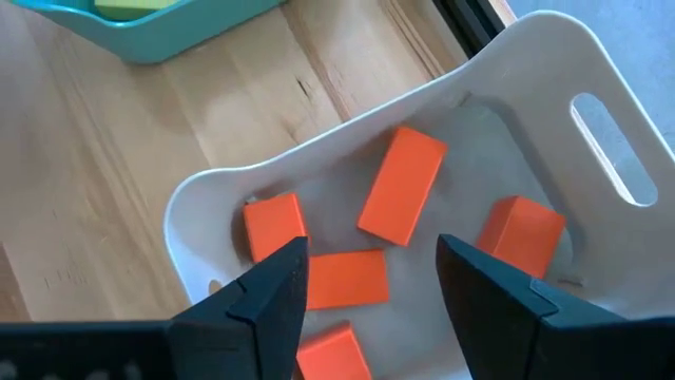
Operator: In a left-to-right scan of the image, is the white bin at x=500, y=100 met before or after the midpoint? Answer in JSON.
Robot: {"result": "after"}
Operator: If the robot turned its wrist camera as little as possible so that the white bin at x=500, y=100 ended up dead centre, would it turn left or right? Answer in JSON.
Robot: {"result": "right"}
